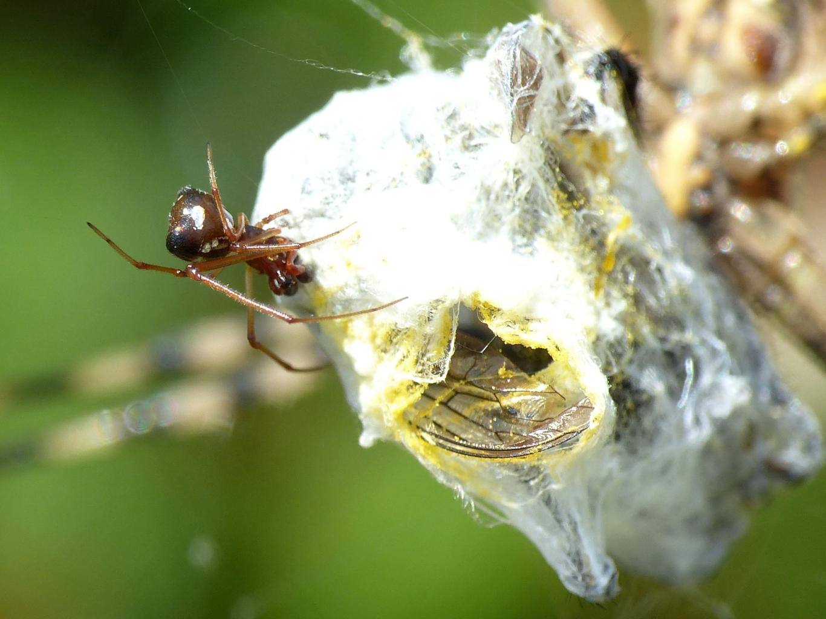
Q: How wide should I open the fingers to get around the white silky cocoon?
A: About 0.9 cm, judging by the image.
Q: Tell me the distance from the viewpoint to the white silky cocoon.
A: 2.8 cm from the camera.
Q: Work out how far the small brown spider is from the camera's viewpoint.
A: The depth is 3.0 cm.
